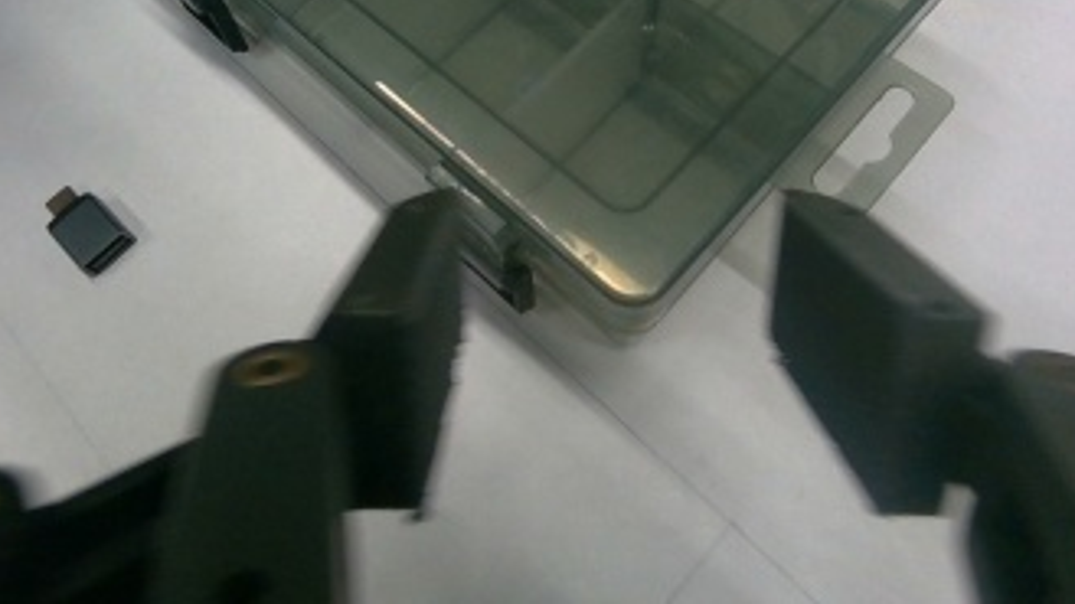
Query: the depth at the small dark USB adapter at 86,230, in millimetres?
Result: 187 mm
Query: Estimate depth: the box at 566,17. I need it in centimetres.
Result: 20.6 cm
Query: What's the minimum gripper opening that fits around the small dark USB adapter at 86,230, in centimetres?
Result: 1.5 cm
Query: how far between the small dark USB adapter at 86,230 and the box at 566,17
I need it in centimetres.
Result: 14.3 cm
